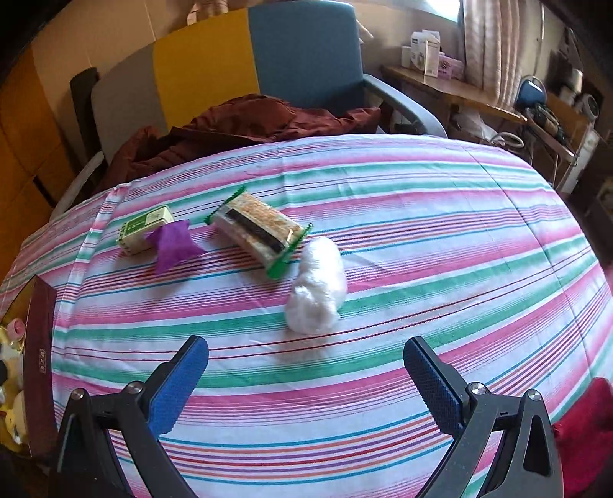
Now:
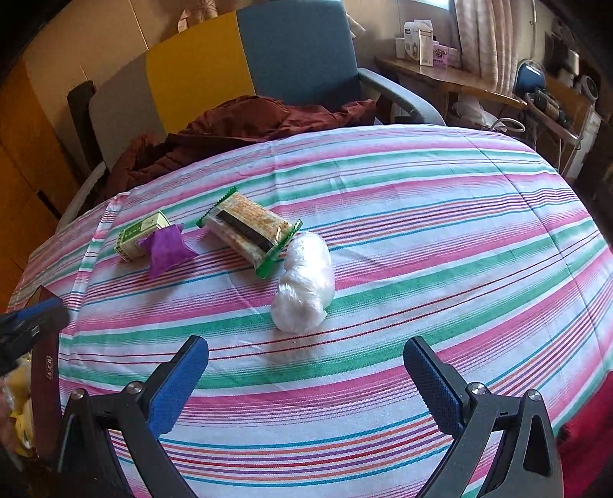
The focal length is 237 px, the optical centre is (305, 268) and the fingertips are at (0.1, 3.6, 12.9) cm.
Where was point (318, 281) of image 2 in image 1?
[333, 285]
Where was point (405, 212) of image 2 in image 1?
[409, 222]
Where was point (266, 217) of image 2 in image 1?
[277, 219]
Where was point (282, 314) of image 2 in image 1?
[298, 315]
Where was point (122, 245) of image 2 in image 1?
[125, 238]
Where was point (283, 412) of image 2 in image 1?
[294, 411]
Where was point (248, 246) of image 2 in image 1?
[260, 246]
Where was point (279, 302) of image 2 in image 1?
[295, 303]
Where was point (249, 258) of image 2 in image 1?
[260, 258]
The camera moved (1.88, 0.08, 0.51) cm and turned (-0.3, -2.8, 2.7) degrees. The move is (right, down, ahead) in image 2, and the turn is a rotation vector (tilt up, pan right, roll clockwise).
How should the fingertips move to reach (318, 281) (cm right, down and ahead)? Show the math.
In image 1: (333, 285)
Lens distortion: small
With the camera's turn undone = (333, 285) rotated by (0.3, 2.8, -2.7) degrees = (346, 282)
Shift in x = 346 − 318 = 28 px
Pixels from centre = 346 − 305 = 41 px
Depth = (focal length × move right − pixels from centre × move ahead) ÷ shift = (237 × 1.88 − 41 × 0.51) ÷ 28 = (445.56 − 20.91) ÷ 28 = 424.65 ÷ 28 = 15.2 cm
Right of the camera = (x − centre x) × depth ÷ focal length = (318 − 305) × 15.2 ÷ 237 = 0.8 cm
Down from the camera = (y − centre y) × depth ÷ focal length = (281 − 268) × 15.2 ÷ 237 = 0.8 cm
Offset = (right, down, depth) − fingertips = (0.8, 0.8, 15.2) − (0.1, 3.6, 12.9) = (0.7, -2.8, 2.3) cm
If I closed now, would that point be between the fingertips? no
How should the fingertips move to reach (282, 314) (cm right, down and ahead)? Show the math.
In image 1: (298, 315)
Lens distortion: small
With the camera's turn undone = (298, 315) rotated by (0.3, 2.8, -2.7) degrees = (312, 314)
Shift in x = 312 − 282 = 30 px
Pixels from centre = 312 − 305 = 7 px
Depth = (focal length × move right − pixels from centre × move ahead) ÷ shift = (237 × 1.88 − 7 × 0.51) ÷ 30 = (445.56 − 3.57) ÷ 30 = 441.99 ÷ 30 = 14.7 cm
Right of the camera = (x − centre x) × depth ÷ focal length = (282 − 305) × 14.7 ÷ 237 = -1.4 cm
Down from the camera = (y − centre y) × depth ÷ focal length = (314 − 268) × 14.7 ÷ 237 = 2.9 cm
Offset = (right, down, depth) − fingertips = (-1.4, 2.9, 14.7) − (0.1, 3.6, 12.9) = (-1.5, -0.7, 1.8) cm
If I closed now, would that point be between the fingertips? no
